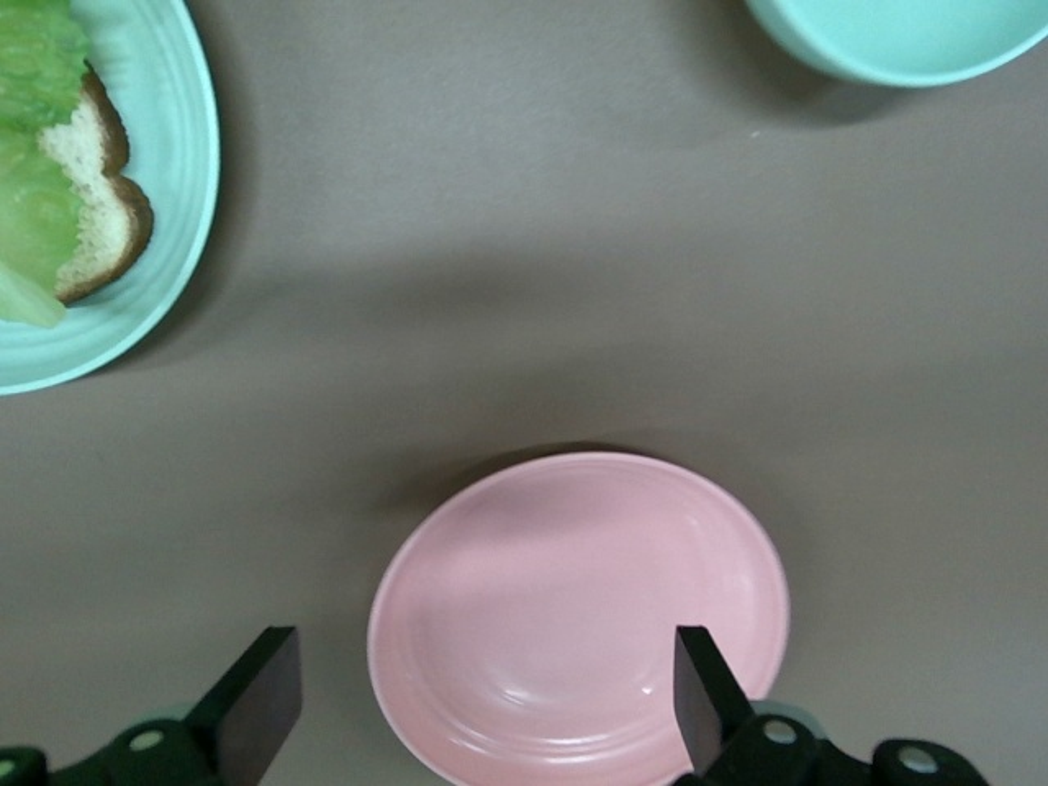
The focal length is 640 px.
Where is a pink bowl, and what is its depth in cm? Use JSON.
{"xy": [529, 609], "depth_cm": 31.5}
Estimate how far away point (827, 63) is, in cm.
20.8
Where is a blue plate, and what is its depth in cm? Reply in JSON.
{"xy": [148, 53], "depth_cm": 22.3}
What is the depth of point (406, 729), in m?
0.302
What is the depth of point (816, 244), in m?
0.275
